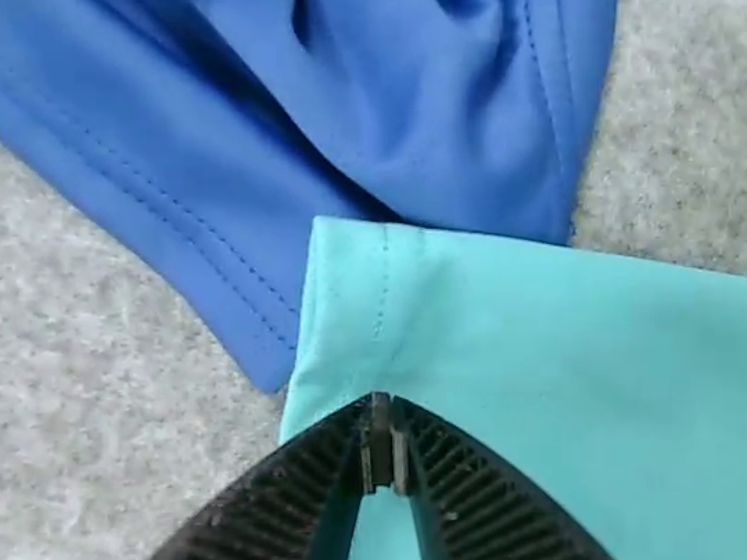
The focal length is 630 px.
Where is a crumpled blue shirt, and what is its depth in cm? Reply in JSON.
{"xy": [402, 103], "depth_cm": 11.1}
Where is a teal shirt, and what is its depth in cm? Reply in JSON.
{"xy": [609, 395], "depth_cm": 13.3}
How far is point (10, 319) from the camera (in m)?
0.137
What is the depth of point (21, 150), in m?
0.130
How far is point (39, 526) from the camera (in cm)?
14.0
